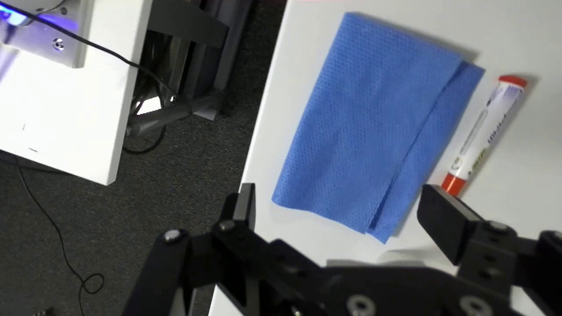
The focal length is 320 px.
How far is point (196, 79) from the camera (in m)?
1.095
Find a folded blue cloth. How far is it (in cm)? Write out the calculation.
Position in the image: (377, 127)
Endpoints: (339, 222), (416, 37)
Size in pixels = √((416 - 339)² + (222 - 37)²) = 200 px
Real size ≈ 19.1 cm
Depth = focal length × real size / size in pixels = 320 × 19.1 / 200 = 30.6 cm
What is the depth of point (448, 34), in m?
0.283
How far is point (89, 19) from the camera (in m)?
0.464
